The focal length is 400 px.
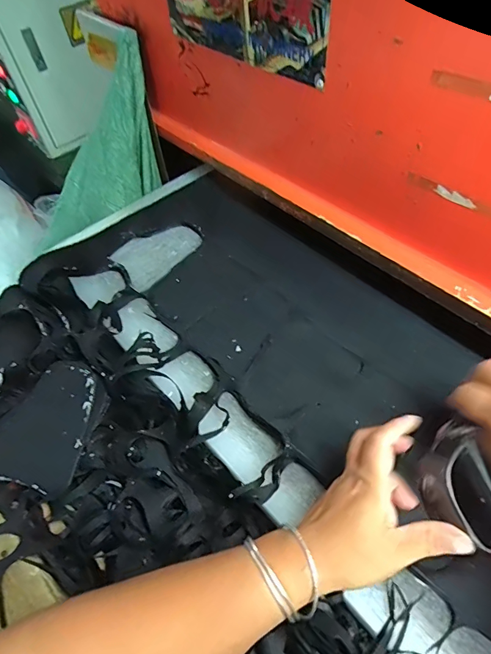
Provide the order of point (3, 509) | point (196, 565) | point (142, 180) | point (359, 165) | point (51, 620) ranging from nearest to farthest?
point (51, 620) < point (196, 565) < point (3, 509) < point (359, 165) < point (142, 180)

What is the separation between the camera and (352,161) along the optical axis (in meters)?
0.458

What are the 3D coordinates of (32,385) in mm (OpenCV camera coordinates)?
(-257, 71, 484)

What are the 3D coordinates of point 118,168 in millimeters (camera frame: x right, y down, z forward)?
(-211, -262, 665)

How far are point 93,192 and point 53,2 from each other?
55.7 centimetres

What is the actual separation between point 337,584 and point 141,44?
747mm

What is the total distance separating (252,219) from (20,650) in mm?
522

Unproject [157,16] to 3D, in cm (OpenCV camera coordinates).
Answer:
(-13.7, -48.3, 62.5)

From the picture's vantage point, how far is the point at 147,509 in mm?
387

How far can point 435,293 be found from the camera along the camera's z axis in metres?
0.442

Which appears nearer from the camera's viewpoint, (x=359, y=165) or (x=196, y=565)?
(x=196, y=565)

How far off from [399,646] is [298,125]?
54.0cm

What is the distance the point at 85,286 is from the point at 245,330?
0.784 feet

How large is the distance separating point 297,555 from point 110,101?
2.149 feet

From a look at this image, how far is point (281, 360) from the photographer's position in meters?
0.475

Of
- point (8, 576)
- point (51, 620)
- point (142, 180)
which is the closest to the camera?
point (51, 620)

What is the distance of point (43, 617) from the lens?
0.875 ft

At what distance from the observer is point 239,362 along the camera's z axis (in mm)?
479

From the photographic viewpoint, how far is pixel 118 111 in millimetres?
622

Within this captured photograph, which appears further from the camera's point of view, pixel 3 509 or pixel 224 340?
pixel 224 340

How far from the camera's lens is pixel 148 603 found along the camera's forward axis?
0.275 metres

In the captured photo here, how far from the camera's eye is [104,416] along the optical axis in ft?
1.467

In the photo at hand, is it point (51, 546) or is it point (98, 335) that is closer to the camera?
point (51, 546)
